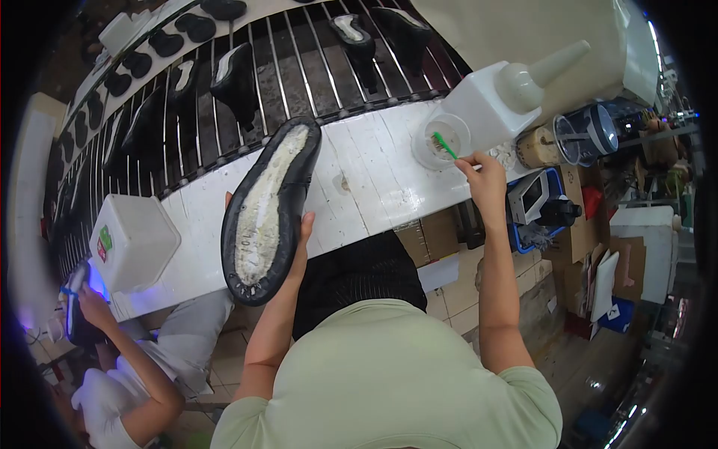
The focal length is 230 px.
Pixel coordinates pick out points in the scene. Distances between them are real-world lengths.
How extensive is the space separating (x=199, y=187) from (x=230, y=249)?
281mm

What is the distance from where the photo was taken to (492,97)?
0.289 meters

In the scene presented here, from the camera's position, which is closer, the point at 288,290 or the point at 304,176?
the point at 304,176

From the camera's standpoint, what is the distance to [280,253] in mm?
228

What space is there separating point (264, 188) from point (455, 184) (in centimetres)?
36.6

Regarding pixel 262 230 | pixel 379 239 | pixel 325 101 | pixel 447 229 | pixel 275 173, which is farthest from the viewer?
pixel 447 229

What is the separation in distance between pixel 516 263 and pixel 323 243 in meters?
1.470

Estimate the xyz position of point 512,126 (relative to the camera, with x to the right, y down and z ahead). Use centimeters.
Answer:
(25.1, -16.4, 29.7)

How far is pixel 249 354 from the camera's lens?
1.021 ft

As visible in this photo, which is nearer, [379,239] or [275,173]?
[275,173]

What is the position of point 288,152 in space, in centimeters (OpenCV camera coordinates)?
(-9.0, -8.9, 26.3)

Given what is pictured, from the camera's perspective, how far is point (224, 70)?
13.14 inches

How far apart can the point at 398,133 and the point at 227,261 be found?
377 mm

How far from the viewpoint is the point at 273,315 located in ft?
1.037

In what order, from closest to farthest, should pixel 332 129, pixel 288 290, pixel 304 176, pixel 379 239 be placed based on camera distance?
pixel 304 176 < pixel 288 290 < pixel 332 129 < pixel 379 239

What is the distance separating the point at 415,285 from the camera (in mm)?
516

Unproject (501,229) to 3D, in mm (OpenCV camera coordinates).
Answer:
(213, 7, 304)

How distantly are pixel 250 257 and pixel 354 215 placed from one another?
0.767 ft

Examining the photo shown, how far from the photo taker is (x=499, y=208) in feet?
0.994

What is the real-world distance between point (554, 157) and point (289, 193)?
571 millimetres

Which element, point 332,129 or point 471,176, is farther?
point 332,129

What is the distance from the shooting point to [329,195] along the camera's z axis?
1.364 ft

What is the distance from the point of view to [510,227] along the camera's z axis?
0.615 metres
